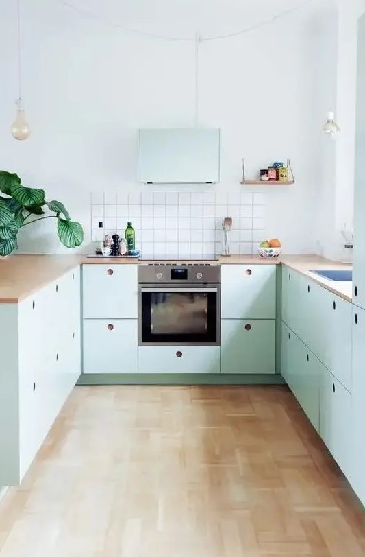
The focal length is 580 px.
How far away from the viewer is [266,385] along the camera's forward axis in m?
4.14

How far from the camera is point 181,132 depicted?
13.6ft

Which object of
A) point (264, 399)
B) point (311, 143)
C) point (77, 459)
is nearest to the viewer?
point (77, 459)

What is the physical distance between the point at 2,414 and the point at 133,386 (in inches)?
76.2

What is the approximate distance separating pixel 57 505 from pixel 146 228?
8.41 feet

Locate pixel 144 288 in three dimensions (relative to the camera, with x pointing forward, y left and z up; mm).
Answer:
(3998, 258, -68)

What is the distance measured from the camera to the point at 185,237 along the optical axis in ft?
15.1

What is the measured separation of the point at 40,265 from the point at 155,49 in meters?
1.98

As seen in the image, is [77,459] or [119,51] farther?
[119,51]

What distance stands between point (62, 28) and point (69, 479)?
332 centimetres

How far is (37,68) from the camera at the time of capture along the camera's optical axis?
14.6ft

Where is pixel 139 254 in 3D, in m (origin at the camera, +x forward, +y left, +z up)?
(4.41, 0.33, 0.18)

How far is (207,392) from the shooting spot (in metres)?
3.97

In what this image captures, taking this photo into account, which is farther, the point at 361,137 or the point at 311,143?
the point at 311,143

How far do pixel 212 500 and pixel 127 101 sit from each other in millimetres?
3117

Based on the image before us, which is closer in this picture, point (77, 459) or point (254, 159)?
point (77, 459)

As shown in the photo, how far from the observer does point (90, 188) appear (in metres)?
4.54

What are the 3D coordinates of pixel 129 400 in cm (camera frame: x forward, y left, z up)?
(378, 35, -79)

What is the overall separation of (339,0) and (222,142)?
4.14 ft

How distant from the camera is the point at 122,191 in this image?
14.9ft

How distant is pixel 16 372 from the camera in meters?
2.21

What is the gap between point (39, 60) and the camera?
4441mm

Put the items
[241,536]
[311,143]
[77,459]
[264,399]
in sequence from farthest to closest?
1. [311,143]
2. [264,399]
3. [77,459]
4. [241,536]
